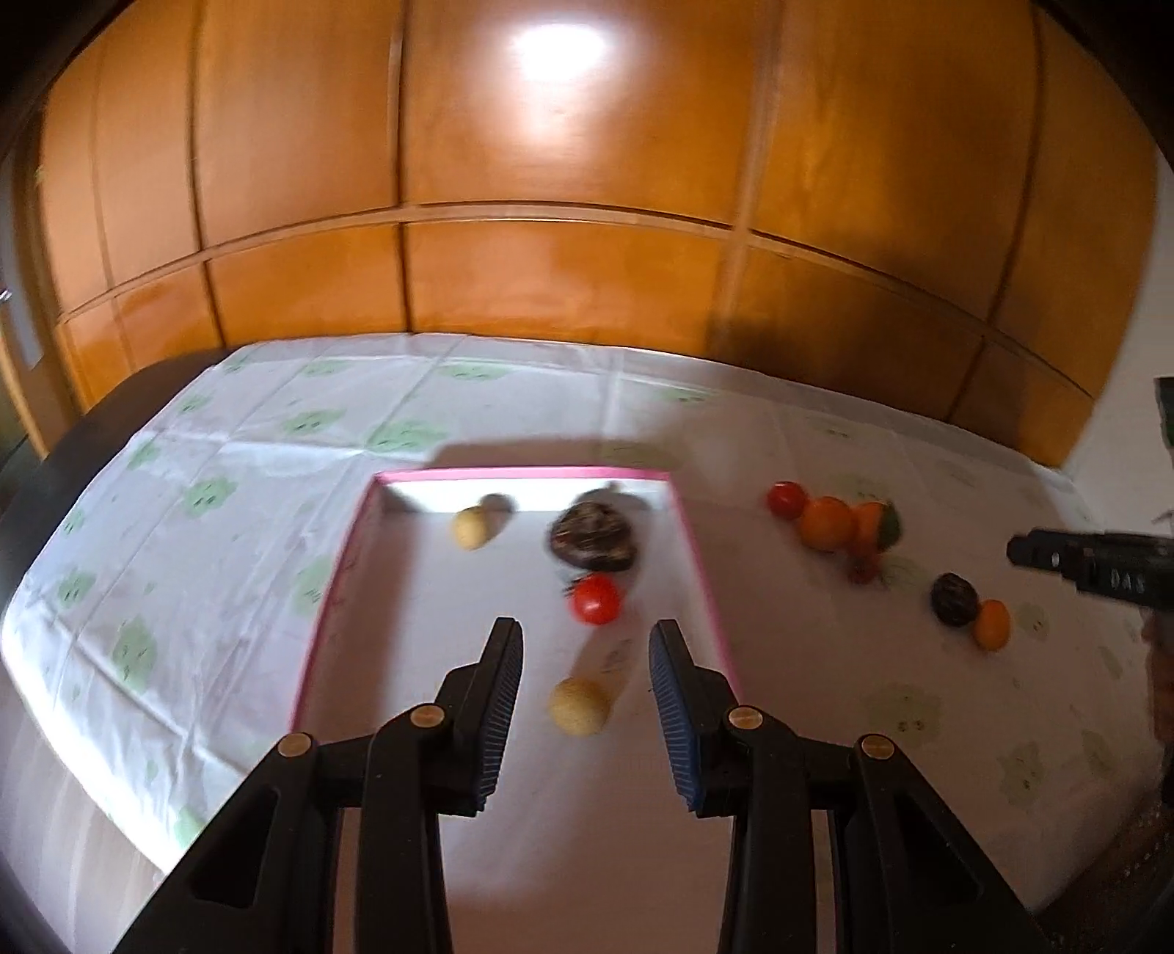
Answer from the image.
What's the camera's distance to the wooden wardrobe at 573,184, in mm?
381 millimeters
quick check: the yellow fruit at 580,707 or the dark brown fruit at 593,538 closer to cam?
The yellow fruit
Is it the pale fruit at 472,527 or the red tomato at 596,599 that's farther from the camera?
The pale fruit
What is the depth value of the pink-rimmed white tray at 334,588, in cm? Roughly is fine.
20 centimeters
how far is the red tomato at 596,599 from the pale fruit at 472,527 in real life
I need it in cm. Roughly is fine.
8 centimeters
